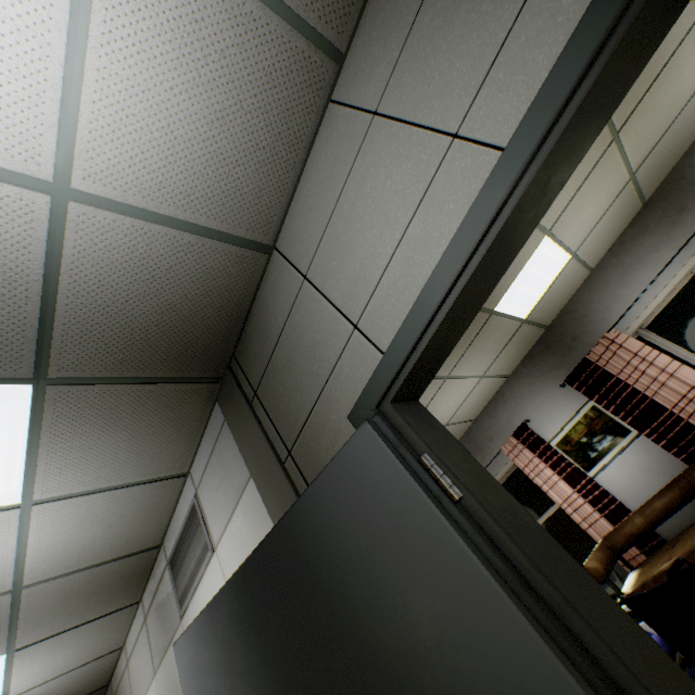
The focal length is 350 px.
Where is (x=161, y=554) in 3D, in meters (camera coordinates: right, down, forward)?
(-1.78, 1.97, 3.31)

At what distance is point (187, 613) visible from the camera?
2781 millimetres

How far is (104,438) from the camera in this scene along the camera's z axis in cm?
223

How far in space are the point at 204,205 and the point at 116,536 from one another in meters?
2.79

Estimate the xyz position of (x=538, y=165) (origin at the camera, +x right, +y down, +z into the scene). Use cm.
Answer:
(57, -54, 104)

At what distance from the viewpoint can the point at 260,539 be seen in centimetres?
205

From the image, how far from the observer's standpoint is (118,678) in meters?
4.20

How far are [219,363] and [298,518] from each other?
1321mm

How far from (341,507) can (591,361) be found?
5.07 meters

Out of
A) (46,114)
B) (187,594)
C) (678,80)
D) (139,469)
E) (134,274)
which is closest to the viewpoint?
(46,114)

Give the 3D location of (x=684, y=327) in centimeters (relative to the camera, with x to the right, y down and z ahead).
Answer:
(439, -26, 452)

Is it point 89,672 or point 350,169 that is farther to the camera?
point 89,672

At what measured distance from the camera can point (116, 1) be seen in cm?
120

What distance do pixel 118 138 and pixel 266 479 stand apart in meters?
1.77

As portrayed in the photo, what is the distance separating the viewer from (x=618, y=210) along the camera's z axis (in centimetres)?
440

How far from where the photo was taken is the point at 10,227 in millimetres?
1396

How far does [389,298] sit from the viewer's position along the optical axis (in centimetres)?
143

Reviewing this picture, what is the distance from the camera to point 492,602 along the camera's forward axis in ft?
3.12

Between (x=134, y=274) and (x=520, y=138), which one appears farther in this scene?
(x=134, y=274)

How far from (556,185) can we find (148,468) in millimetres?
2982

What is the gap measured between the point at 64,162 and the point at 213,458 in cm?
197

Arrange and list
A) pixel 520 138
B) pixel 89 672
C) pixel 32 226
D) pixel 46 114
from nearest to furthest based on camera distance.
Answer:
pixel 520 138 → pixel 46 114 → pixel 32 226 → pixel 89 672

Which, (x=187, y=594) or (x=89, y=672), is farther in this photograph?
(x=89, y=672)
